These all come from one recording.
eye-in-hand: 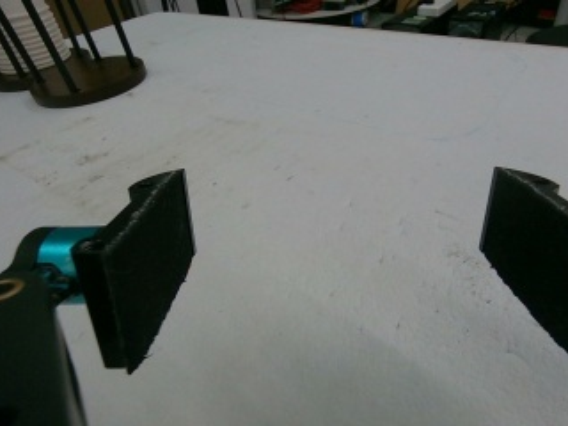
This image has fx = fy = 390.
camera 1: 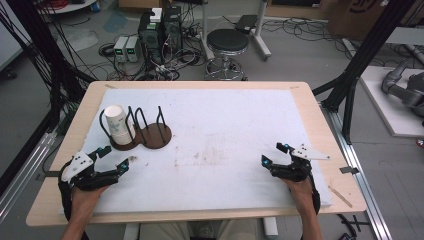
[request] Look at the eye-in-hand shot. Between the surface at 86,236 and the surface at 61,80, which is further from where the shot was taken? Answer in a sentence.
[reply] It's the surface at 61,80.
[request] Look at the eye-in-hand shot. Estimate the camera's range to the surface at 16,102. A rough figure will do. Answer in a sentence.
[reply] The surface at 16,102 sits about 0.39 m away.
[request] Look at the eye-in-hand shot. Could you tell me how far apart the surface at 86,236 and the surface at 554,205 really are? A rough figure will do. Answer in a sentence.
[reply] It's about 0.10 m.
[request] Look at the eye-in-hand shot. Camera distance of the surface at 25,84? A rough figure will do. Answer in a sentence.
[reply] Its depth is about 0.41 m.
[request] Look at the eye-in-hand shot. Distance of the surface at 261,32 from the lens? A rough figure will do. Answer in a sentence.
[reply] It's roughly 0.48 m from the lens.
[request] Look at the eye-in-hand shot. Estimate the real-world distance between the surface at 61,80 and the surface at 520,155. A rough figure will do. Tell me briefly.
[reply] roughly 0.40 m
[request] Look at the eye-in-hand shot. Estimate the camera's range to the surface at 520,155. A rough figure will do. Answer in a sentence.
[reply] It's 0.21 m away.
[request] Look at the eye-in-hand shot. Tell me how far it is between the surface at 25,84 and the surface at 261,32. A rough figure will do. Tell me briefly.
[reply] roughly 0.26 m
